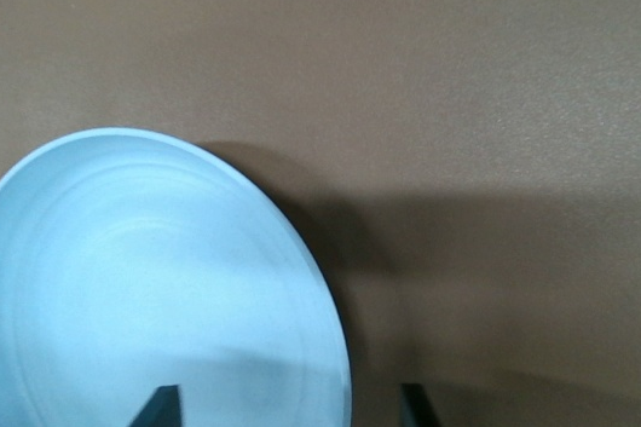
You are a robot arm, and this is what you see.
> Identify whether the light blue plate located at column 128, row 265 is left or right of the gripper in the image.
left
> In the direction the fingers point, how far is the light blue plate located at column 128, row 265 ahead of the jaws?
roughly 0.067 m
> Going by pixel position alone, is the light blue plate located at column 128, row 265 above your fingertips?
yes
